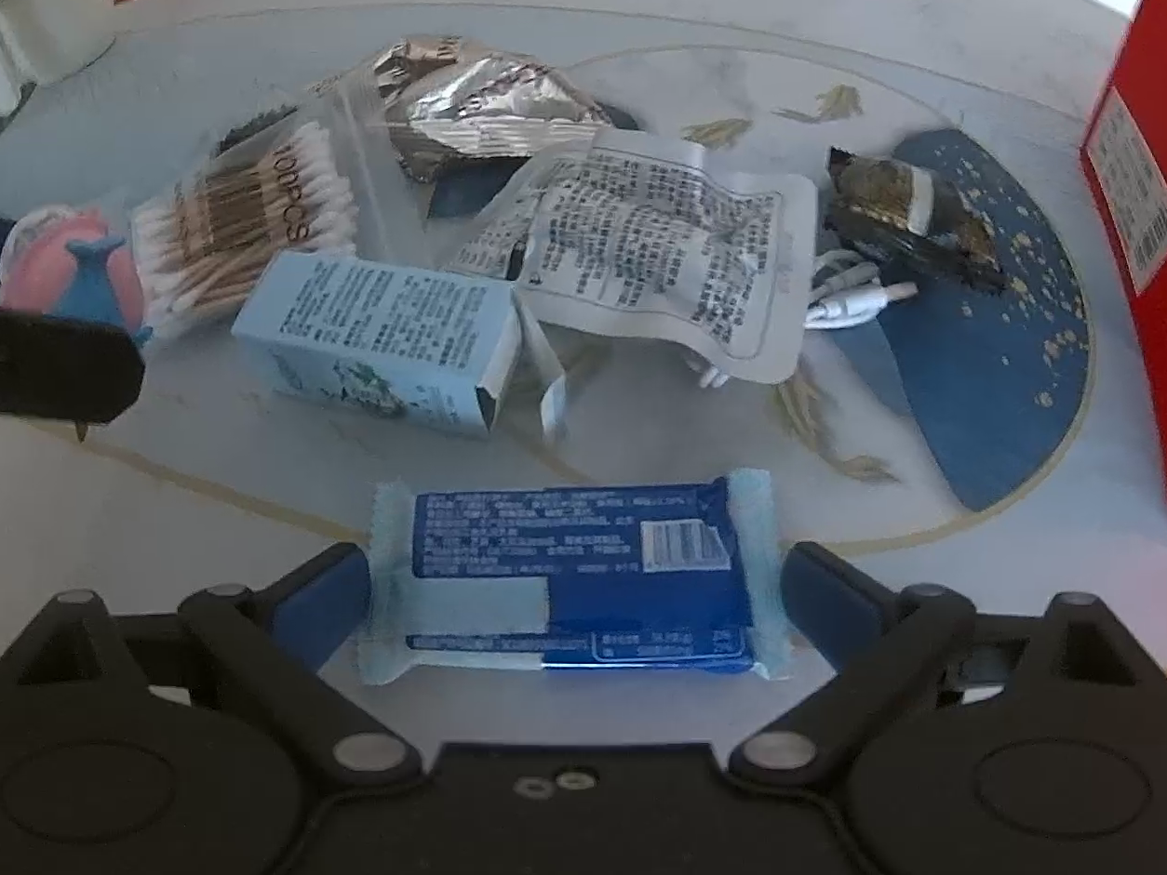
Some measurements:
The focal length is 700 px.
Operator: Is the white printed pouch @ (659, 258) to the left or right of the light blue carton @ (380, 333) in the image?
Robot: right
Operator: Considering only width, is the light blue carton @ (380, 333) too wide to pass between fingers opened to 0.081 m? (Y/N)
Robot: N
